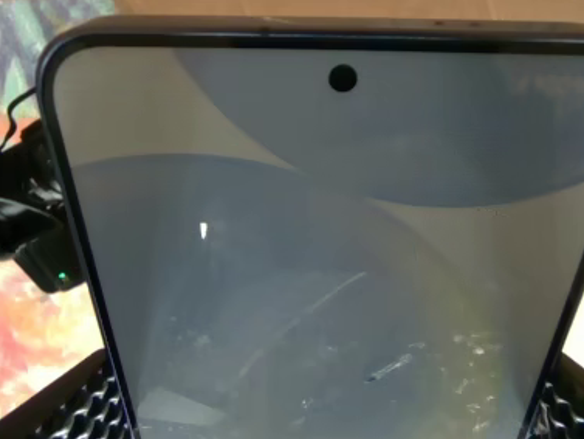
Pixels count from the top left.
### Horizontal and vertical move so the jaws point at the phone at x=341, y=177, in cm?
right: 0.5 centimetres and up: 4.5 centimetres

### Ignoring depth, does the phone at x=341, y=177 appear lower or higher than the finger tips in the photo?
higher

